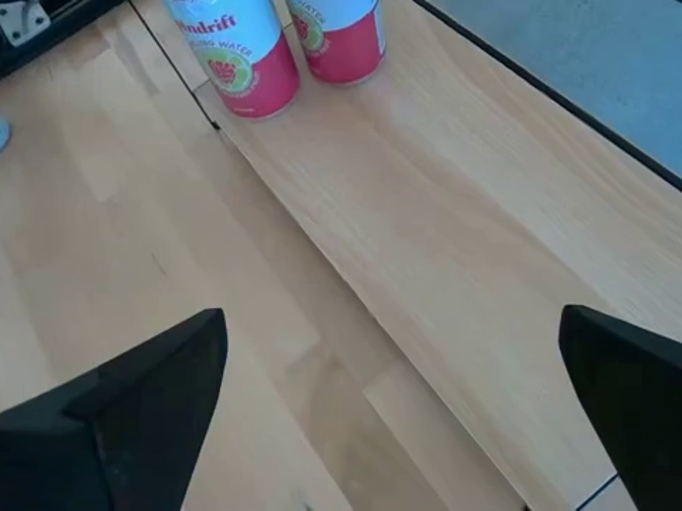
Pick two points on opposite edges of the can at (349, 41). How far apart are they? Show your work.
Real span ~ 6.3 cm
Edges: (301, 41), (384, 41)
Apparent span = 384 - 301 = 83 px
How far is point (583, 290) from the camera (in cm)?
27.2
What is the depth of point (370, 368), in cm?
32.1
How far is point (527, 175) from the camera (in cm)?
30.9
